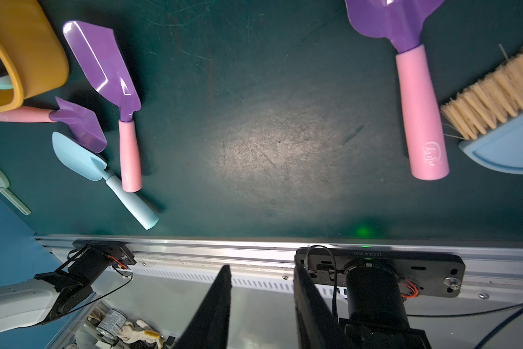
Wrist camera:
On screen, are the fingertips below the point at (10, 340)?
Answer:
no
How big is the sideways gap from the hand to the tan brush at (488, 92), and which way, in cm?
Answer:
17.4 cm to the right
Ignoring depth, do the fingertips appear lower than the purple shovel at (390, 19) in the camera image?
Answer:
yes
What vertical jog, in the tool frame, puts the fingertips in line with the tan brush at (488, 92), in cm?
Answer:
6.8 cm up
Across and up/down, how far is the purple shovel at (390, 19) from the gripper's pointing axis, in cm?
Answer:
9.4 cm to the right and 11.3 cm up
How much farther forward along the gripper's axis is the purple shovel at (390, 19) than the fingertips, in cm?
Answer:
11.1 cm
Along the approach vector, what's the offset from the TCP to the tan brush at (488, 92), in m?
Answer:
0.097 m
